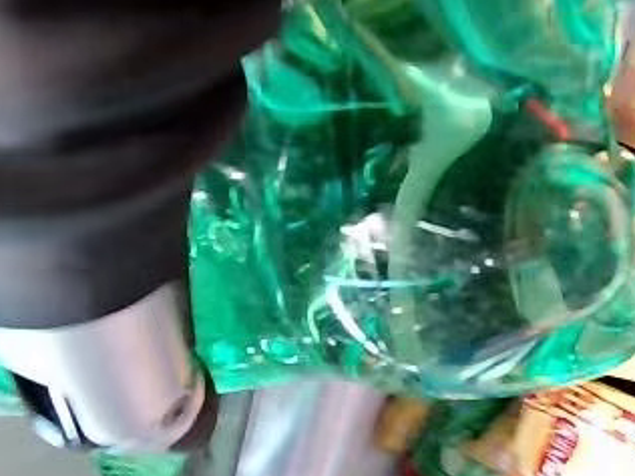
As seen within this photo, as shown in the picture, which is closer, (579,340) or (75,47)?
(75,47)

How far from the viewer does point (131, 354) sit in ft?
0.29

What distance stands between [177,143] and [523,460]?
1.622 ft

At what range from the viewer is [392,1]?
0.11 meters

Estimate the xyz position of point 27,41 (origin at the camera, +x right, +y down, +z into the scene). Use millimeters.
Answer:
(-21, -14, 50)

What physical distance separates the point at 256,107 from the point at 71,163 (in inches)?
2.40

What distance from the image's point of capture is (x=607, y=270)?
0.10 meters

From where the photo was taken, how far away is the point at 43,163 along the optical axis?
0.194 ft

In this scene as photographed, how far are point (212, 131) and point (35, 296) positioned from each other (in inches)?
1.12

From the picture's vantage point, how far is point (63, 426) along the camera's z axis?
9.5 centimetres

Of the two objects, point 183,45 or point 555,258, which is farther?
point 555,258

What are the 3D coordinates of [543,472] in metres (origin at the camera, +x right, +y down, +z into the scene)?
(0.177, 0.184, 0.475)

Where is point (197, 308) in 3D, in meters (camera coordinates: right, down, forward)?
(-0.023, 0.014, 0.128)

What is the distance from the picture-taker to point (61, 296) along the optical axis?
76 mm

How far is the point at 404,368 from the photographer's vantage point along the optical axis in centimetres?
11.1

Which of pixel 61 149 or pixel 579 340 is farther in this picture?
pixel 579 340

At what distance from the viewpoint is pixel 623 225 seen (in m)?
0.10

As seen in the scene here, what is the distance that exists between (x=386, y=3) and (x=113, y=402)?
7.7 centimetres

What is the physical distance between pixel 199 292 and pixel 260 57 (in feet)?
0.15

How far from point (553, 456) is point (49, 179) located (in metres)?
0.49

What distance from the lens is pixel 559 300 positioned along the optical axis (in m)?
0.10
